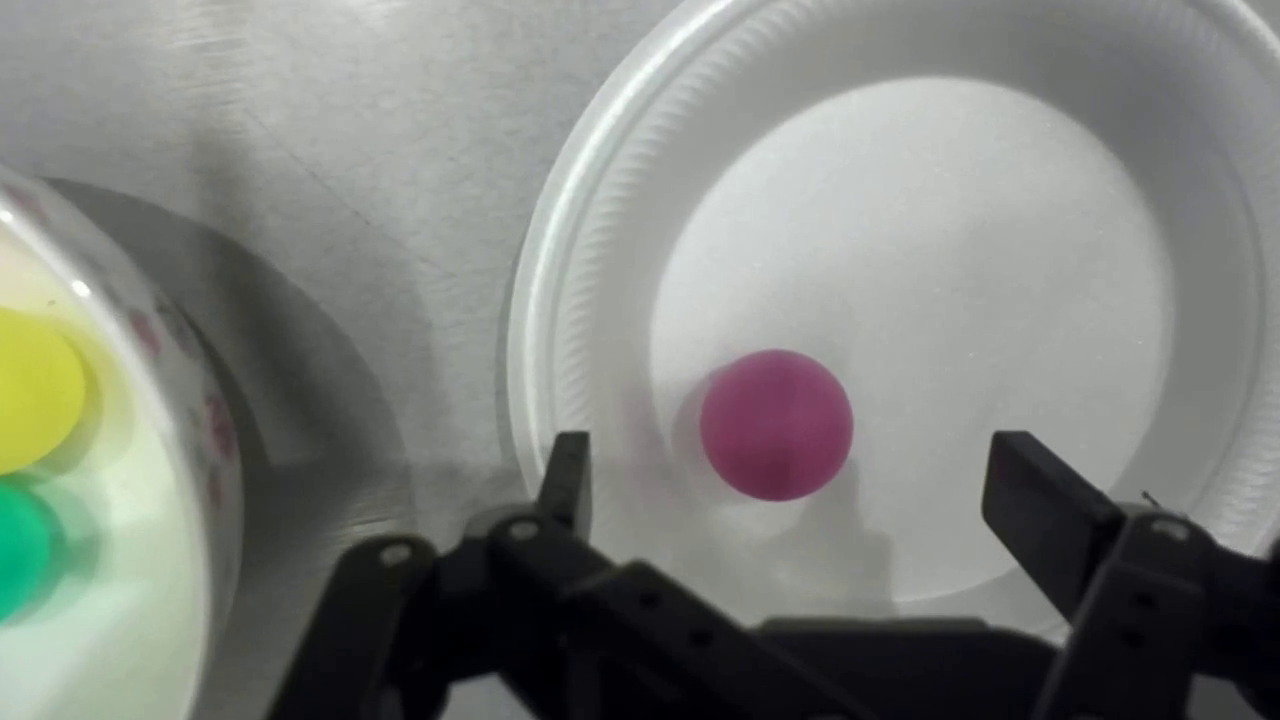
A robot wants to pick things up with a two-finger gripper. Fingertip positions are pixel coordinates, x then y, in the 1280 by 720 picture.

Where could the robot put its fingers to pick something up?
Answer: [[682, 482], [859, 348]]

